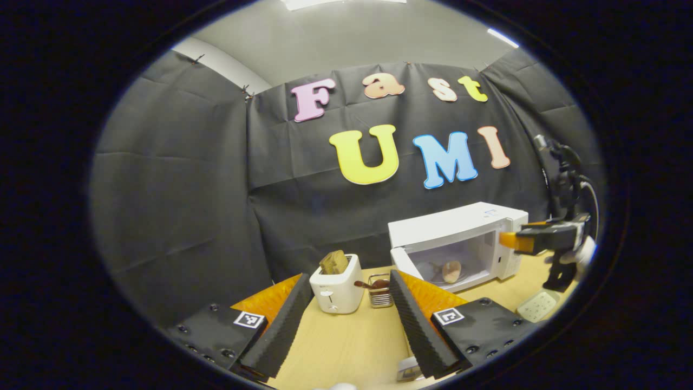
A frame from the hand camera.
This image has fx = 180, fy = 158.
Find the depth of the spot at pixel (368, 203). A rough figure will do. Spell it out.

seven hundred ninety-five millimetres

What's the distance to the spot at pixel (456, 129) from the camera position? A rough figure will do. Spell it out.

seven hundred eighty-one millimetres

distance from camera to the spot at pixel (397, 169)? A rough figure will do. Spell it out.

eight hundred one millimetres

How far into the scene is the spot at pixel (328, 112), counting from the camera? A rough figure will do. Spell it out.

eight hundred seventy-four millimetres

